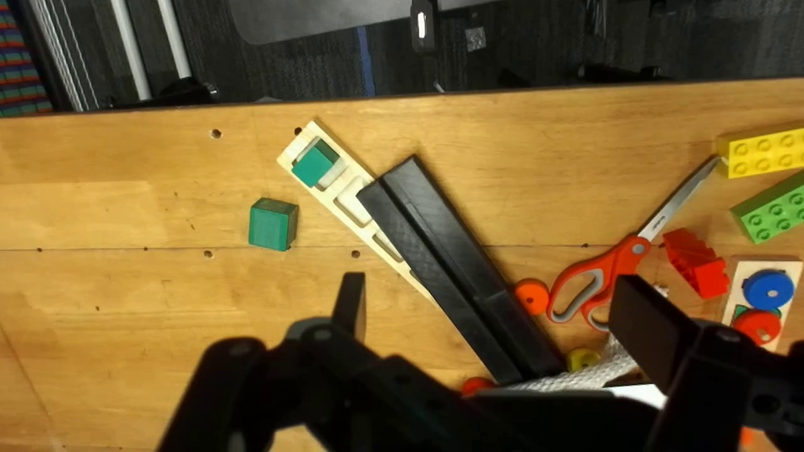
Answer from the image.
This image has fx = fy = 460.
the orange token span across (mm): 29
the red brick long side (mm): 67
